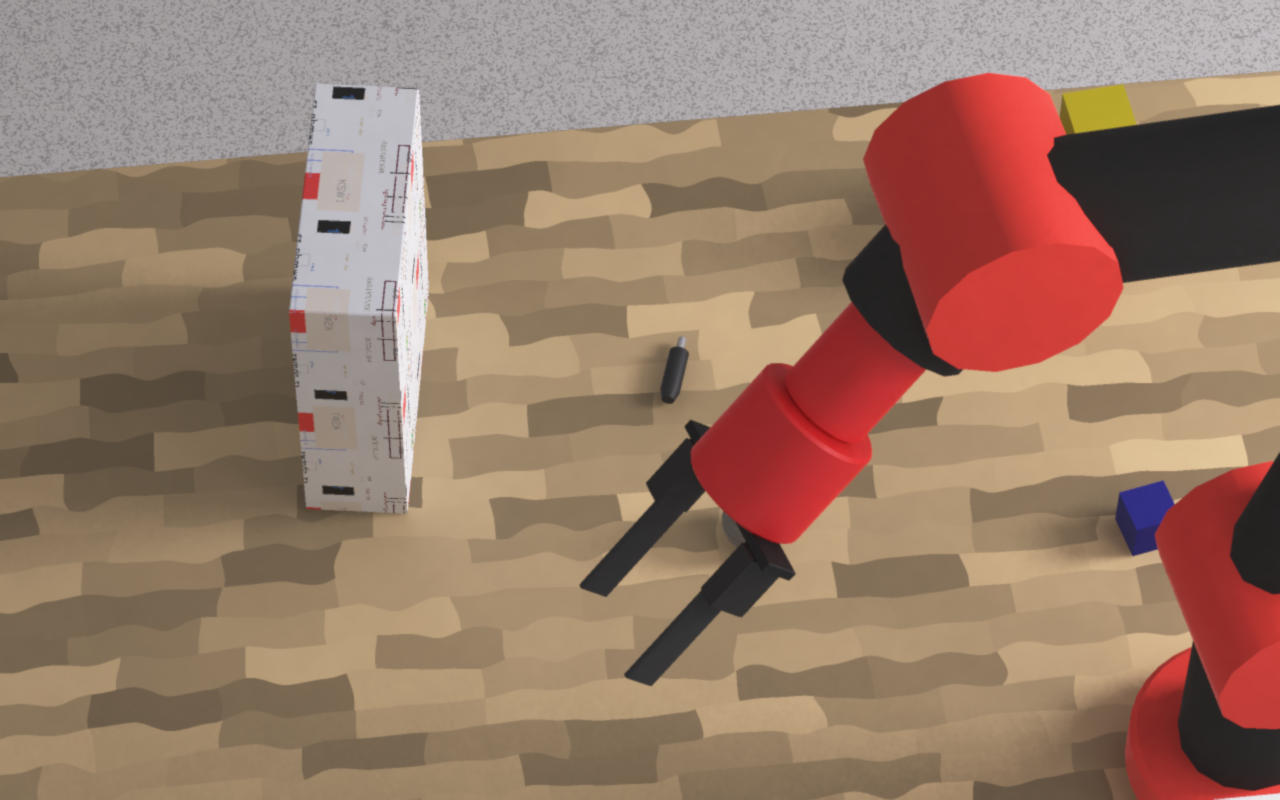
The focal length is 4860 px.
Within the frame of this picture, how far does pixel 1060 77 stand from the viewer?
3945 mm

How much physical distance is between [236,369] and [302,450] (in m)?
0.130

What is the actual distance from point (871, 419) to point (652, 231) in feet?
2.032

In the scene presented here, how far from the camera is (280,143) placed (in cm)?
390.0

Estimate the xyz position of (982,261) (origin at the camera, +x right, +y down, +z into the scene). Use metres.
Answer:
(0.165, -0.067, 2.342)

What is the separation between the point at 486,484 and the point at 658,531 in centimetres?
41.3

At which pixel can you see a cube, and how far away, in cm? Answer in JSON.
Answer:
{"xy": [1142, 515], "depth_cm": 288.3}

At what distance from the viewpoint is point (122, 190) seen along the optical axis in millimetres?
3055

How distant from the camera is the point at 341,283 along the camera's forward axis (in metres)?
2.764

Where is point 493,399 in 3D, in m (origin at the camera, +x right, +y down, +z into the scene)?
(-0.089, 0.000, 2.964)

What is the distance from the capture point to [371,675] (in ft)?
9.346

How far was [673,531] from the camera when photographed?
290.9 cm

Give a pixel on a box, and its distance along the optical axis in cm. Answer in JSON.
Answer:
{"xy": [360, 298], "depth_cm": 275.8}

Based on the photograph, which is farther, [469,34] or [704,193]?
[469,34]

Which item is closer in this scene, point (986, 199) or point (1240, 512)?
point (986, 199)

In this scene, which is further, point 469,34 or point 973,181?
point 469,34

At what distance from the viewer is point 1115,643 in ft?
9.399

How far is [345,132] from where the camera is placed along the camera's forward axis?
282.7 centimetres

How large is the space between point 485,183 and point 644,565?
0.304 meters
